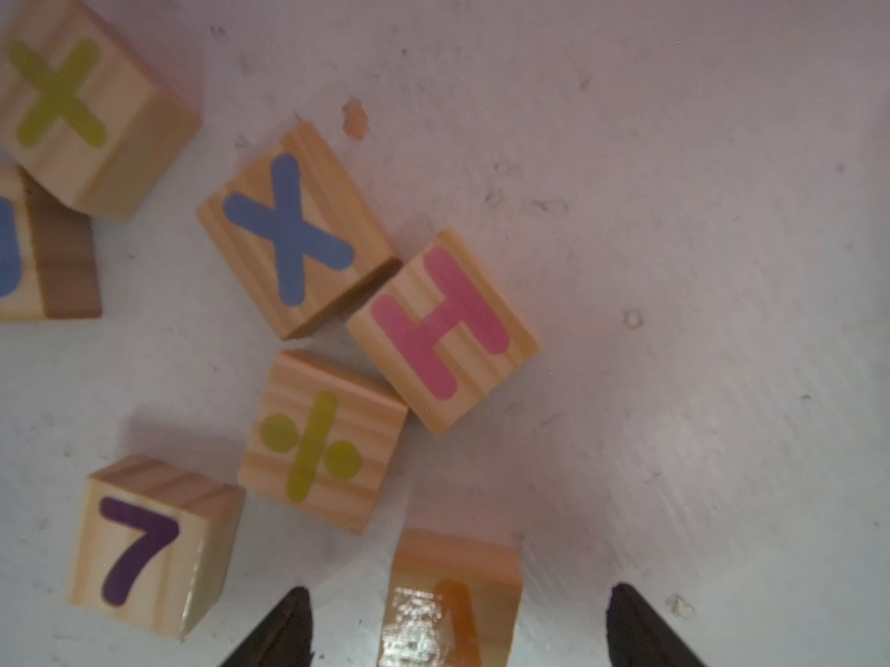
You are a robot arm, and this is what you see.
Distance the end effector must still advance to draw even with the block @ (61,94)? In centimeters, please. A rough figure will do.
3 cm
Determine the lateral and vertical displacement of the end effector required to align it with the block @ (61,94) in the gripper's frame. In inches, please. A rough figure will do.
3 in to the left; 4 in up
